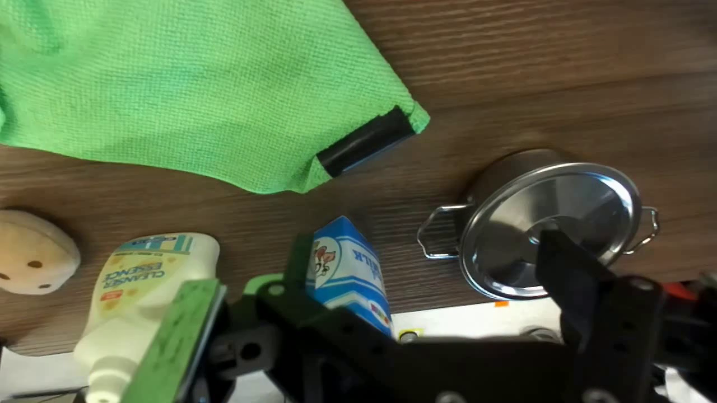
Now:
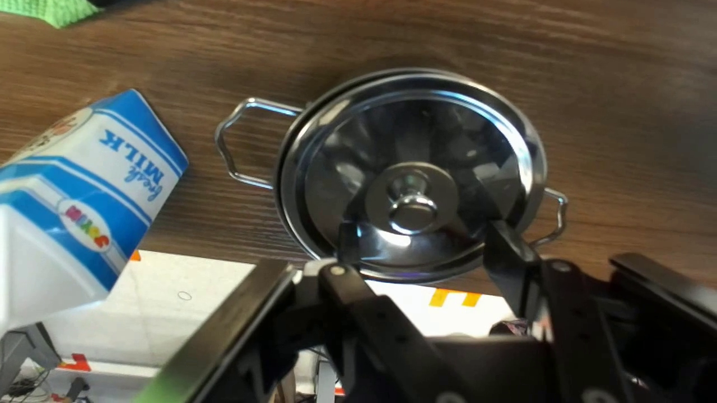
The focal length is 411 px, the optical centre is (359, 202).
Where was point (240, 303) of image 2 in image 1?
on the gripper
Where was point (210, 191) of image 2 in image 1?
[388, 267]
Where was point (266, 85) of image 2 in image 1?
[429, 190]
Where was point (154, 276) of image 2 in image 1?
hidden
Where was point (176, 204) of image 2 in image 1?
hidden
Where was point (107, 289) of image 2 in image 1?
hidden
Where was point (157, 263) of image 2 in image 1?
hidden
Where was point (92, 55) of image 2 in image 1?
[315, 201]
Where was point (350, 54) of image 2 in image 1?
[482, 159]
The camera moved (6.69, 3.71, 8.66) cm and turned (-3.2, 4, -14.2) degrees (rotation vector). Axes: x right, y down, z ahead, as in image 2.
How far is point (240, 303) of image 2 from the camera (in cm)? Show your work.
Match in image 1: it moves with the camera, so can't triangulate
Depth by eye ≈ 10.6 cm
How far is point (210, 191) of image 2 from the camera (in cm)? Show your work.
Match in image 1: (388, 267)
Lens distortion: small
Corrected for the turn = (388, 267) rotated by (3.2, -4, 14.2) degrees = (346, 245)
Parallax in x = 346 - 210 = 136 px
Pixels from centre = 346 - 359 = -13 px
Depth = (focal length × move right - pixels from centre × move ahead) / parallax = (411 × 6.69 - (-13) × 8.66) / 136 = (2749.59 - (-112.58)) / 136 = 2862.17 / 136 = 21.0 cm
